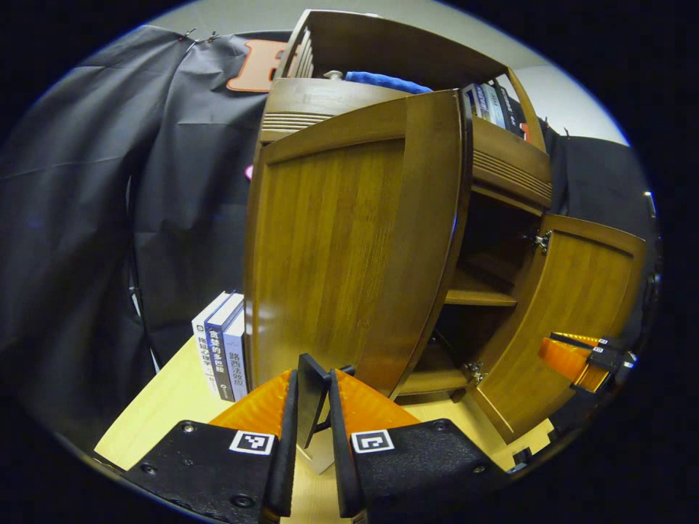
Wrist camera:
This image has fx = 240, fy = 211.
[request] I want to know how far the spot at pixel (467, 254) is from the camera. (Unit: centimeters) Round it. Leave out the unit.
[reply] 59
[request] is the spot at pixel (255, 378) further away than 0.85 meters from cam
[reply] no
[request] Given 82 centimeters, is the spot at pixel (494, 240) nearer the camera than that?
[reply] yes
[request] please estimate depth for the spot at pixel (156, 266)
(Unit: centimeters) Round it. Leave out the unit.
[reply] 48
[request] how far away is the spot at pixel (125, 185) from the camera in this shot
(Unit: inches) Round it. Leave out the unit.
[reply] 13
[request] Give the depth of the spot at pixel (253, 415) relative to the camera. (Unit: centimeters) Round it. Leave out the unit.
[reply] 7
